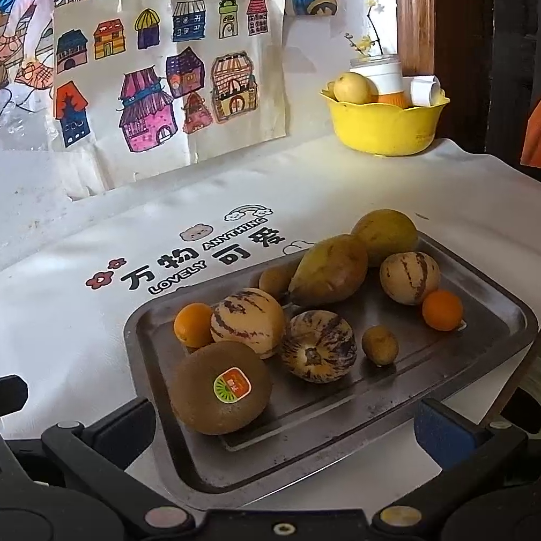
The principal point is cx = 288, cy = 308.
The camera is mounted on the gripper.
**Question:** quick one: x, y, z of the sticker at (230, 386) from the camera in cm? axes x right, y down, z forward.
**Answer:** (-3.1, 4.7, 22.6)

